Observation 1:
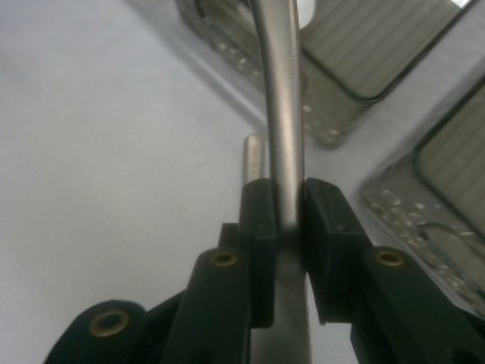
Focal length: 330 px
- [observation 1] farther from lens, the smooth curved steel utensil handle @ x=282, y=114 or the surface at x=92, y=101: the surface at x=92, y=101
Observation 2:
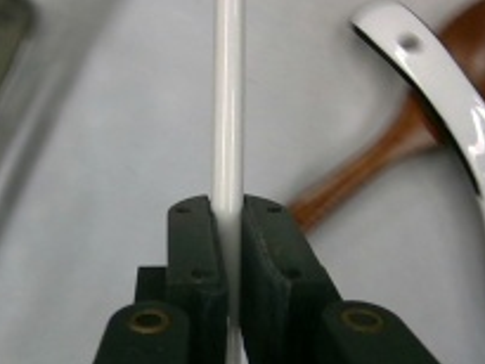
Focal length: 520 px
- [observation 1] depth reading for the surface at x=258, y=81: 0.222 meters
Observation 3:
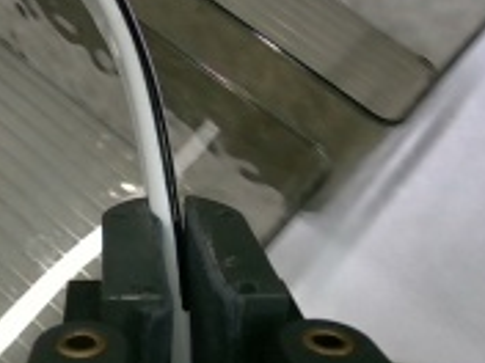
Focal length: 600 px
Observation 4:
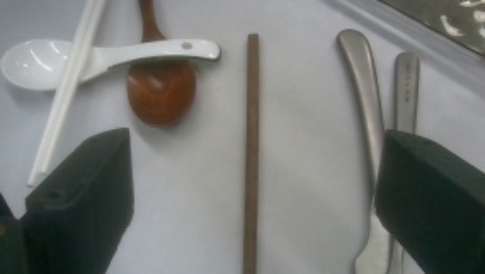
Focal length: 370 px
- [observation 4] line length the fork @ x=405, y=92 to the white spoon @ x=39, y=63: 0.220 meters
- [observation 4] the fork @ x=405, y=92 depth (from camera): 0.210 meters
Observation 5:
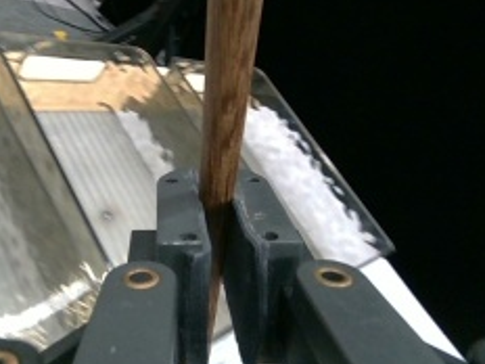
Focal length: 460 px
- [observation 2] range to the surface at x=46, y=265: 0.158 meters
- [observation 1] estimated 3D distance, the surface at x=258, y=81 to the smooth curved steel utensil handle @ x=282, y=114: 0.144 meters
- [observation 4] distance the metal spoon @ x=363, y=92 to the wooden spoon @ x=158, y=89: 0.116 meters
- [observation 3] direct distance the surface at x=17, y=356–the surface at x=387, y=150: 0.224 meters
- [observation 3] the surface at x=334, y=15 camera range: 0.395 meters
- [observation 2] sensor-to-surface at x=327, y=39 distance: 0.178 meters
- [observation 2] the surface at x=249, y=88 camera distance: 0.174 meters
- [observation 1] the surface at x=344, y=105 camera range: 0.221 meters
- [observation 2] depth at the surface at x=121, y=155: 0.167 meters
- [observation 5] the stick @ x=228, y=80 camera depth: 0.079 meters
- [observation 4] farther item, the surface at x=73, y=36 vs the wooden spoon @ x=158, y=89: the surface at x=73, y=36
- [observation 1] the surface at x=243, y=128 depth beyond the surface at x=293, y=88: 0.136 meters
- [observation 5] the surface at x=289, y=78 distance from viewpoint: 1.389 meters
